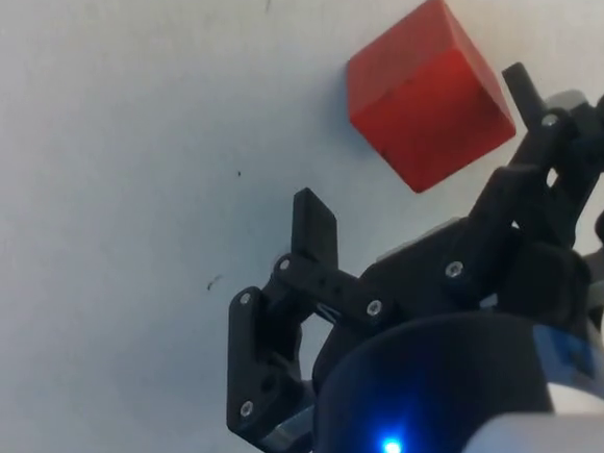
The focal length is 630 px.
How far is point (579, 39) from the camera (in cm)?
27.5
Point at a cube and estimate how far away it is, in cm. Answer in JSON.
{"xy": [427, 102], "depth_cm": 23.5}
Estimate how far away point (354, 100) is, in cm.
24.8
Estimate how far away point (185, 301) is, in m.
0.383
